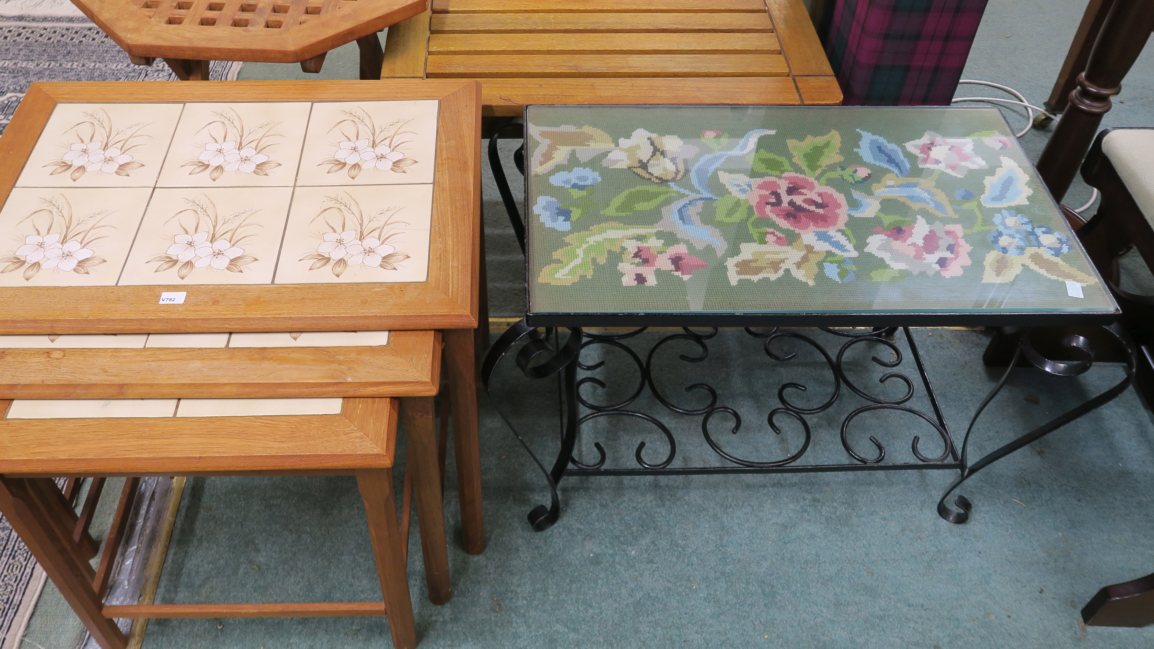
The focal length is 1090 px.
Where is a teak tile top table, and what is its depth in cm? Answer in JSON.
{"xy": [215, 213], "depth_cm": 99.9}
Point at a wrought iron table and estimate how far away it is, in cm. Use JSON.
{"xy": [794, 269], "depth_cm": 100.5}
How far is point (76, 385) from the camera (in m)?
0.895
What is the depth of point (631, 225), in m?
1.042
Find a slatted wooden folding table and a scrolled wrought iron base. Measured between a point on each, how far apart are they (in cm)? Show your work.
Slatted wooden folding table: pixel (614, 25), depth ≈ 129.5 cm
Scrolled wrought iron base: pixel (788, 403), depth ≈ 129.5 cm
Offset in the image plane ≈ 49.5 cm
Depth offset = 129.5 - 129.5 = 0.0 cm
Distance = √(offset in the image plane² + depth offset²) = √(49.5² + 0.0²) = 49.5 cm
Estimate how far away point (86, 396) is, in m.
0.896
